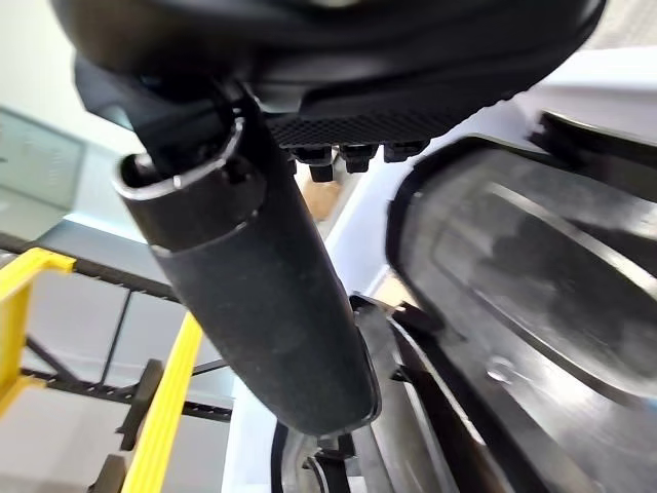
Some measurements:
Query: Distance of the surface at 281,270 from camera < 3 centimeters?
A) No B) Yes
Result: A
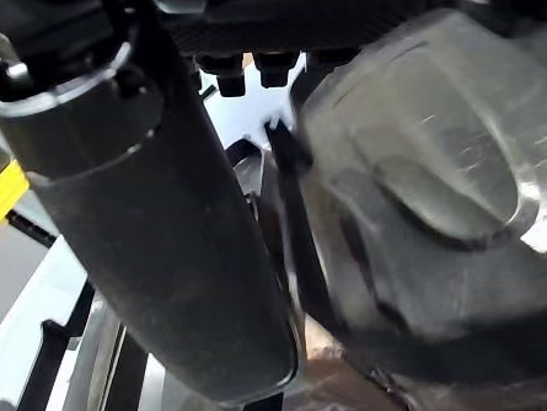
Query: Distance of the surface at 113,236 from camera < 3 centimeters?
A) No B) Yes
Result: A
